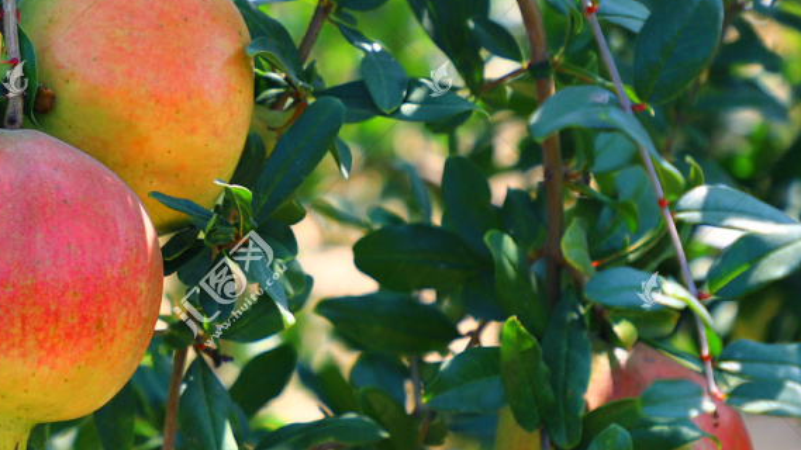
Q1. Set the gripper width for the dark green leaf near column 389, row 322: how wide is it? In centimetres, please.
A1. 2.3 centimeters.

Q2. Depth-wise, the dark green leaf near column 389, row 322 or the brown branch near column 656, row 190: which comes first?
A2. The brown branch.

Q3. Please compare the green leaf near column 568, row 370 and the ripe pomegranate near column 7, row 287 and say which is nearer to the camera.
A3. The ripe pomegranate.

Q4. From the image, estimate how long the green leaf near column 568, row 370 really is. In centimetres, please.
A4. 5.1 centimeters.

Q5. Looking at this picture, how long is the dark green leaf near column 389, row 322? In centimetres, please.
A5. 5.4 centimeters.

